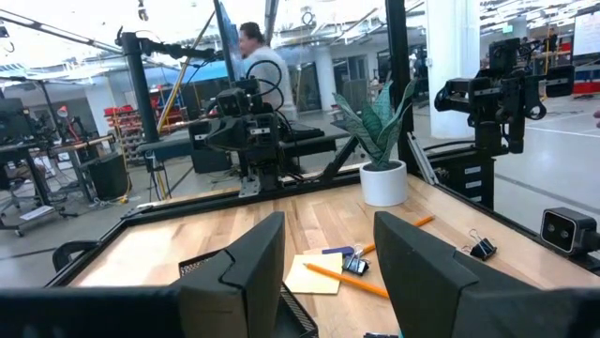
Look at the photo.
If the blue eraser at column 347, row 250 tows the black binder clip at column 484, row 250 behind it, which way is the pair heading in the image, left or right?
left

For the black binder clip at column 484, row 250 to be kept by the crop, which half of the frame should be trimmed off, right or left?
left

